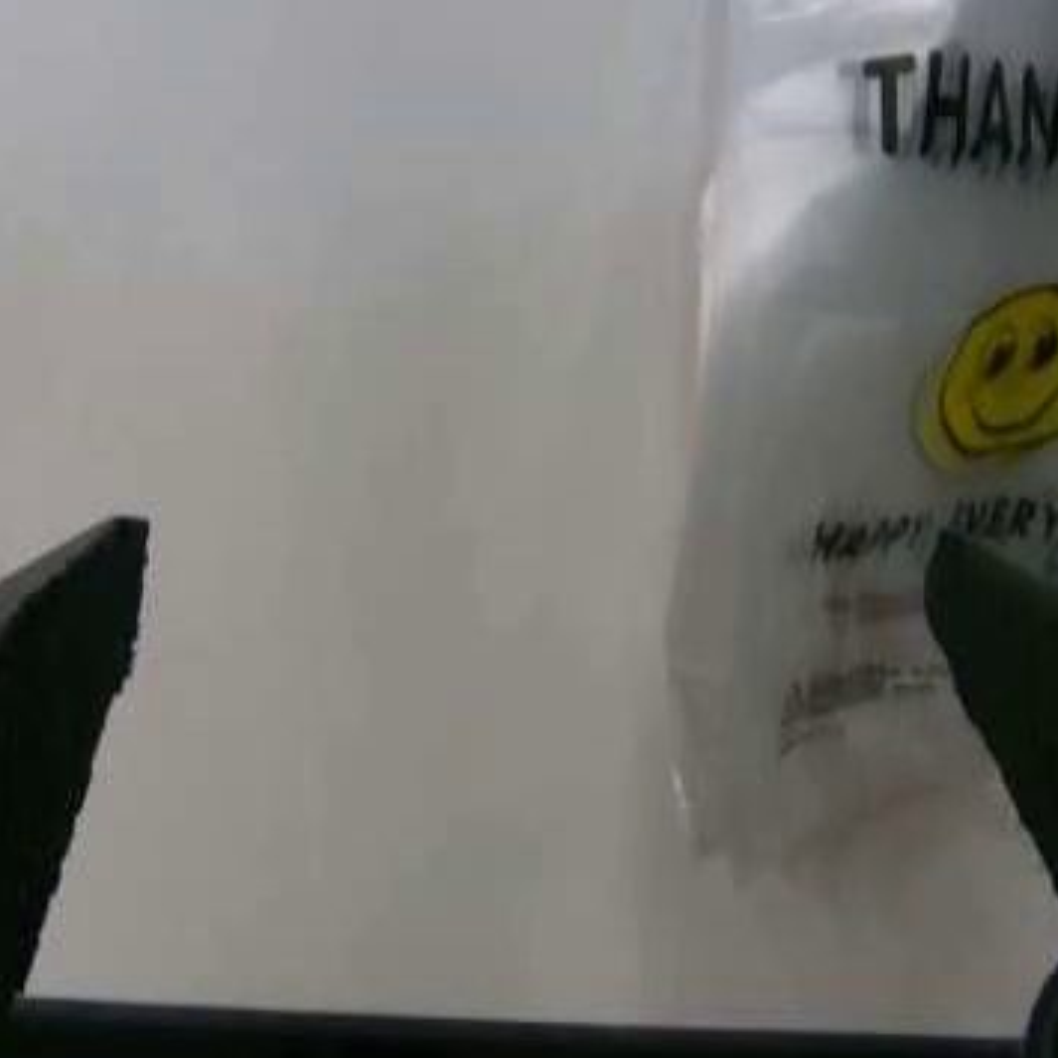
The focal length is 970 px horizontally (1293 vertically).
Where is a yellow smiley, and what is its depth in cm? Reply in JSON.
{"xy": [1032, 374], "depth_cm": 43.1}
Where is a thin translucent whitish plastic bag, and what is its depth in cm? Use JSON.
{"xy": [1053, 216], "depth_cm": 41.5}
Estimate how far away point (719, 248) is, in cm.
38.1
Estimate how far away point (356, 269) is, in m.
0.455
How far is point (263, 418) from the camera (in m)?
0.475
